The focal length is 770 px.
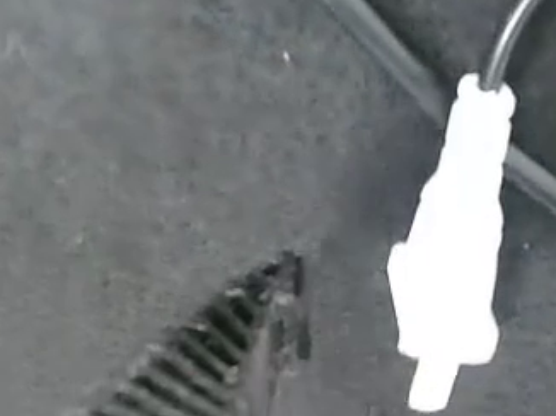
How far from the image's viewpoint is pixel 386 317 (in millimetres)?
141

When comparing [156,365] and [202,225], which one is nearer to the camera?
[156,365]

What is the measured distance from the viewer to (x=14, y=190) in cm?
13.5

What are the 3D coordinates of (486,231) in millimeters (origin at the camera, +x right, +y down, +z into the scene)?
(32, 4, 115)

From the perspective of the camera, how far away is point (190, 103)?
121 millimetres

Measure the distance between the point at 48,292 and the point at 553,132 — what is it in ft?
0.31

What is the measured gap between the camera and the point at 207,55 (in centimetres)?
11.6

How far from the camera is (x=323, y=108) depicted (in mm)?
118

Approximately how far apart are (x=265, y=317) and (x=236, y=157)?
2.7 centimetres

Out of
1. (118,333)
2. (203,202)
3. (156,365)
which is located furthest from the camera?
(118,333)

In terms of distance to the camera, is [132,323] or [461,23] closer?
[461,23]

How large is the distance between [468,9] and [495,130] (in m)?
0.02

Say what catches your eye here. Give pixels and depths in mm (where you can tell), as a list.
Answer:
- thicker cable (343,5)
- small white plug (452,244): 116 mm

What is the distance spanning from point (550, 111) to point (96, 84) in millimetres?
69

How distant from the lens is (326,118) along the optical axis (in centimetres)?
11.9

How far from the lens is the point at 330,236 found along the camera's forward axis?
0.433 feet

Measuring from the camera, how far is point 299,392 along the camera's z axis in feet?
0.51

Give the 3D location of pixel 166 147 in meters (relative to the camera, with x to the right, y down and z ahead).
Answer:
(-0.018, -0.010, 0.126)
